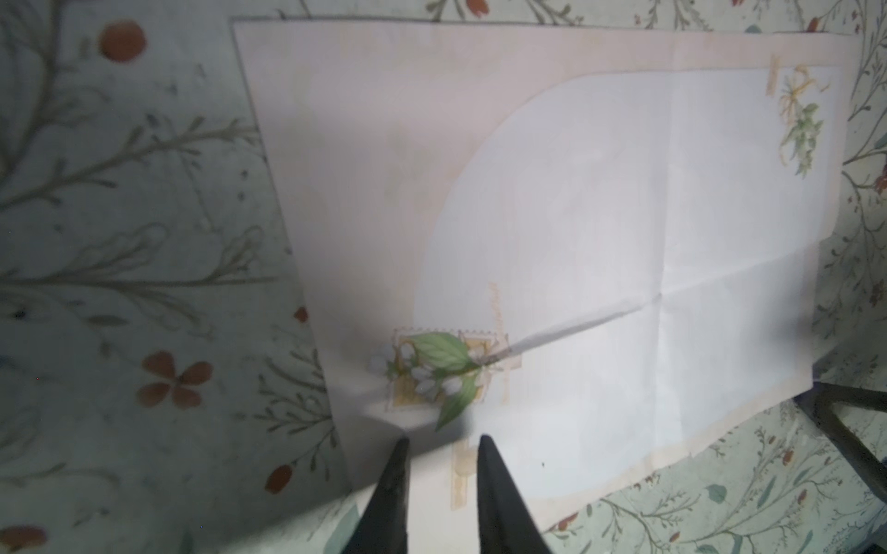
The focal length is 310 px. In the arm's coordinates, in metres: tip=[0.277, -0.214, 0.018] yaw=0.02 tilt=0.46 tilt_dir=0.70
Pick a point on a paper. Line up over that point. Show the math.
Paper: pixel (528, 183)
Where the gripper would land: (433, 441)
Offset right in the image ~ 0.030 m
Offset up in the image ~ 0.075 m
Image right, in the arm's axes = (cos(yaw), sin(yaw)) = (cos(0.02), sin(0.02)) = (1.000, 0.020)
Image up, in the arm's axes = (-sin(yaw), cos(yaw)) = (-0.020, 1.000)
Move = offset right * image right + offset up * image up = 0.030 * (1.000, 0.020) + 0.075 * (-0.020, 1.000) = (0.028, 0.076) m
Target = tip + move = (0.277, -0.214) + (0.028, 0.076) = (0.305, -0.138) m
Distance to move = sqrt(0.028**2 + 0.076**2) = 0.081 m
Lined up before the move (within 0.02 m)? 0.081 >= 0.02, so no
